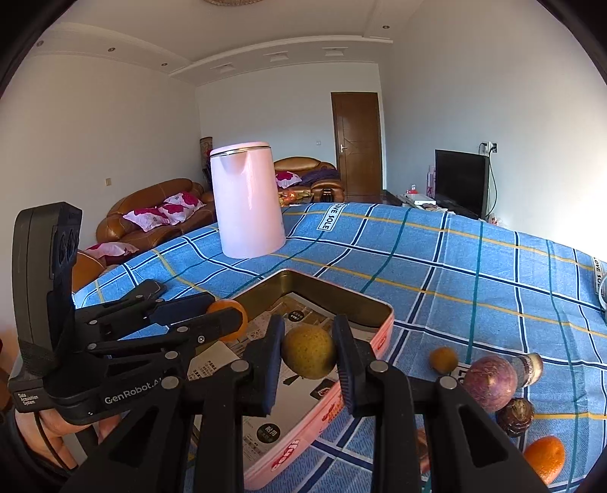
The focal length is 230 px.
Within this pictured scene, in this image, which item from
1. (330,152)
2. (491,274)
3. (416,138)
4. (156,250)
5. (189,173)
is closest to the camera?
(491,274)

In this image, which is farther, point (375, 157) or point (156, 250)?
point (375, 157)

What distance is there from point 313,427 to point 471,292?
280 millimetres

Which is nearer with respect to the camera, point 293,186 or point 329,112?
point 293,186

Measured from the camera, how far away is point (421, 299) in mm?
275

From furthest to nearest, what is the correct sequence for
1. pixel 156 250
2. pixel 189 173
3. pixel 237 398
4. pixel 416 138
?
pixel 189 173
pixel 416 138
pixel 156 250
pixel 237 398

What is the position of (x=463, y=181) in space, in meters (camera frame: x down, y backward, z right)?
(-0.594, -1.375, 1.165)

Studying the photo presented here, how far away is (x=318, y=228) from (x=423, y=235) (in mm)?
217

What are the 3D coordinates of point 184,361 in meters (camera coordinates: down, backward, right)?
(0.053, -0.103, -0.064)

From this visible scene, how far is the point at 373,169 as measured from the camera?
4054mm

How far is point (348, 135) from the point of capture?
3.794 metres

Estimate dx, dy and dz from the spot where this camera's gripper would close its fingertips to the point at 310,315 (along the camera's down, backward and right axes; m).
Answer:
(0.027, -0.142, 0.004)

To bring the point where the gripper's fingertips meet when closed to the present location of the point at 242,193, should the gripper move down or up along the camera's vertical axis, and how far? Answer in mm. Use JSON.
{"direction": "up", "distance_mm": 157}

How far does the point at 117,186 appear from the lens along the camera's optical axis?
2.046 metres

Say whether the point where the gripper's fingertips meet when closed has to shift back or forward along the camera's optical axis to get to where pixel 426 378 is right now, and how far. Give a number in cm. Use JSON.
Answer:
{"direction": "forward", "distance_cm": 4.3}

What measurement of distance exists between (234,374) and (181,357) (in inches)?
2.14

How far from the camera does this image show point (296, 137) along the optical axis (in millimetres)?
3802

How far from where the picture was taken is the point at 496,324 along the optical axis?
0.682ft

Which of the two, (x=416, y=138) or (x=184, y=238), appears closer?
(x=184, y=238)

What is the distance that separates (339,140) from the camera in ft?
12.581

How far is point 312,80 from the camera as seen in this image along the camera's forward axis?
329.7 cm

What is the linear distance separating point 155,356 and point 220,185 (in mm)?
359

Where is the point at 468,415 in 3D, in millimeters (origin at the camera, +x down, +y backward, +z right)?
(47, -46, 50)

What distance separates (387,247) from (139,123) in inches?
141.44

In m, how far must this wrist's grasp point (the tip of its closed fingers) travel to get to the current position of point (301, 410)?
0.091

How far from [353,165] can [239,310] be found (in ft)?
14.332

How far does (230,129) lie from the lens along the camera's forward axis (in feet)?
12.164
